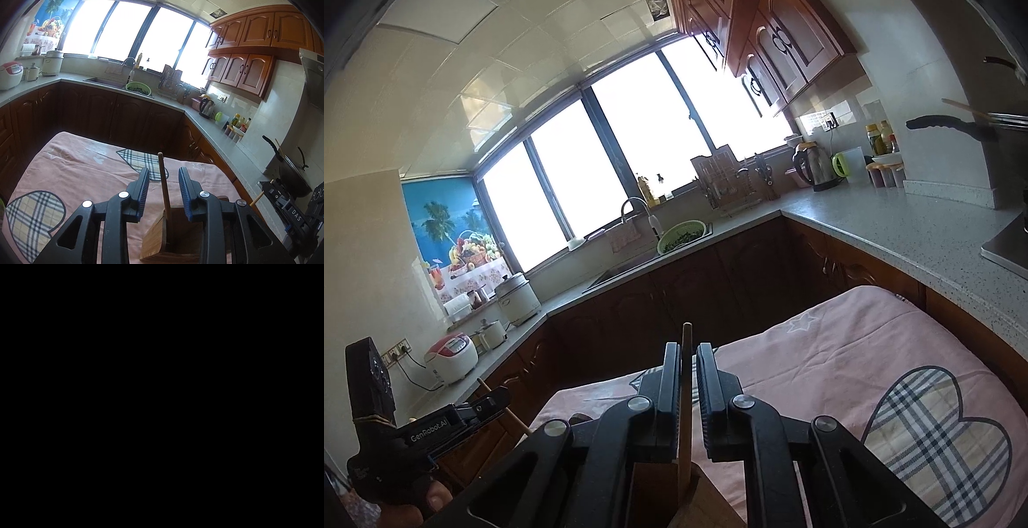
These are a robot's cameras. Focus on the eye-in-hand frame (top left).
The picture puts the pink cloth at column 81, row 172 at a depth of 0.9 ft.
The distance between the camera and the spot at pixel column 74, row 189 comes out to 0.8 ft.
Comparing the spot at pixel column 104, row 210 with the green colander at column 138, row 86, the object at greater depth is the green colander at column 138, row 86.
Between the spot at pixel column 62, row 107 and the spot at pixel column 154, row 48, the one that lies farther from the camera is the spot at pixel column 154, row 48.
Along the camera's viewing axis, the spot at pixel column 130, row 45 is 4.8 ft out.
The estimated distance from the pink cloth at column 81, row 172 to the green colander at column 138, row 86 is 4.6 ft.
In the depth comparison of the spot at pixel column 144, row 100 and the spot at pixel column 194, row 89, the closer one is the spot at pixel column 144, row 100.
